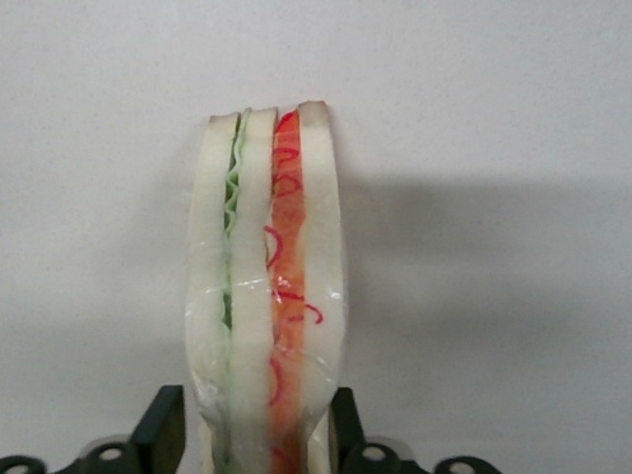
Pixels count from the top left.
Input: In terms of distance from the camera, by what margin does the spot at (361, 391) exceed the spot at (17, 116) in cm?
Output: 3.2 cm
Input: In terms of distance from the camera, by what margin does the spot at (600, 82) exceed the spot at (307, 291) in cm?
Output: 4.5 cm
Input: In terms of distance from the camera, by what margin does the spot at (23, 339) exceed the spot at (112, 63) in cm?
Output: 3.2 cm
